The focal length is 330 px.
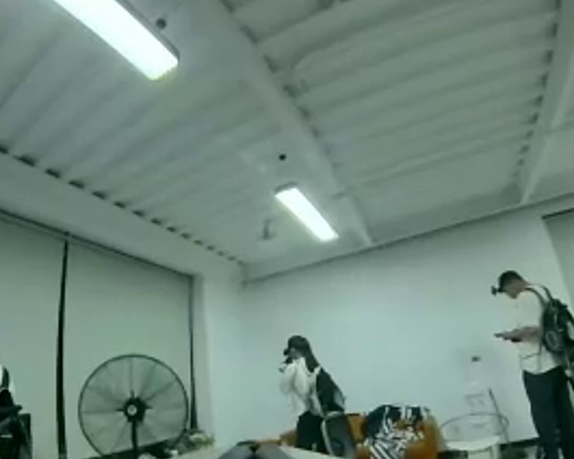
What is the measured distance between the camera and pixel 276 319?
4338 millimetres

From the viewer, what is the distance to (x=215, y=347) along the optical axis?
3636 mm

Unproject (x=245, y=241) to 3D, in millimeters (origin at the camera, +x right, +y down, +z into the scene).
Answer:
(-497, 139, 3961)

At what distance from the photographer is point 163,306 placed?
338.3 centimetres

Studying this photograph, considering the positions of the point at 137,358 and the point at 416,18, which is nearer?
the point at 416,18

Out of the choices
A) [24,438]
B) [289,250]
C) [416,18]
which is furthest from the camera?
[289,250]

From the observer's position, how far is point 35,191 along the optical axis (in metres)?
2.135

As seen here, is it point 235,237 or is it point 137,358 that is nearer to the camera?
point 137,358

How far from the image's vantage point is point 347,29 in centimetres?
173.6

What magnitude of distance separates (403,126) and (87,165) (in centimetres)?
246.6

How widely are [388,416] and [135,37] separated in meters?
3.756

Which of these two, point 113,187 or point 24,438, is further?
point 113,187

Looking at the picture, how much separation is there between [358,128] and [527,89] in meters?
1.362

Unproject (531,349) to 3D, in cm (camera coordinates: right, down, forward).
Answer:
(193.8, 85.8, 215.5)

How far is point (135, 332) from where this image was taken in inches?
113.77

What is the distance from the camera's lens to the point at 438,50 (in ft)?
6.236

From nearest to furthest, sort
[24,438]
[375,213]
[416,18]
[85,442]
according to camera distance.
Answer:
[24,438]
[416,18]
[85,442]
[375,213]

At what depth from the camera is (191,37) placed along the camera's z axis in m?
1.629

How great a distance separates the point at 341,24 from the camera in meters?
1.708

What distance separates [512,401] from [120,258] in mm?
4424

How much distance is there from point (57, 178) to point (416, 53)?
9.047 feet

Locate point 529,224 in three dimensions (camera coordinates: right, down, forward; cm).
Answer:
(292.1, -15.4, 355.7)

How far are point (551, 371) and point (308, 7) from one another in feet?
9.484
